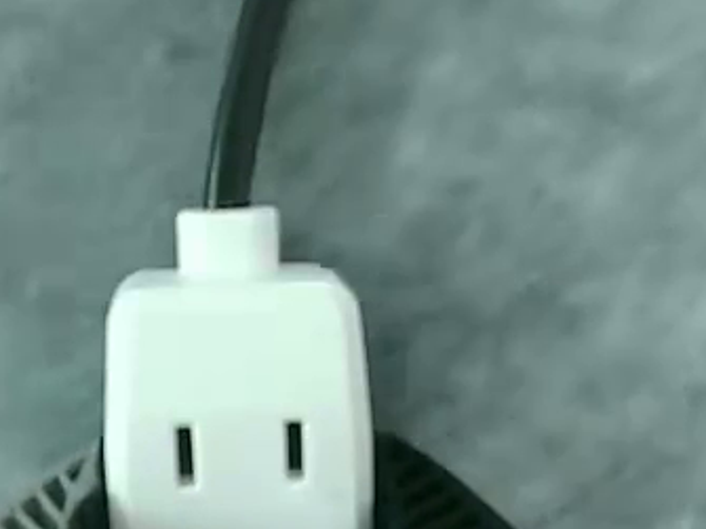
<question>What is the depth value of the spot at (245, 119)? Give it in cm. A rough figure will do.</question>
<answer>10 cm</answer>
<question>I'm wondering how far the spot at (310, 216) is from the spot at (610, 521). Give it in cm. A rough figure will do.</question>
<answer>6 cm</answer>
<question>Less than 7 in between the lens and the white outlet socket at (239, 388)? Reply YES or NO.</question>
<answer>YES</answer>
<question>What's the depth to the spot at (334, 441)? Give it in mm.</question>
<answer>96 mm</answer>
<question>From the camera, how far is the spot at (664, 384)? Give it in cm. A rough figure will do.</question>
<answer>12 cm</answer>
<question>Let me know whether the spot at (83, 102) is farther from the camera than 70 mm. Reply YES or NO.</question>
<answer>YES</answer>
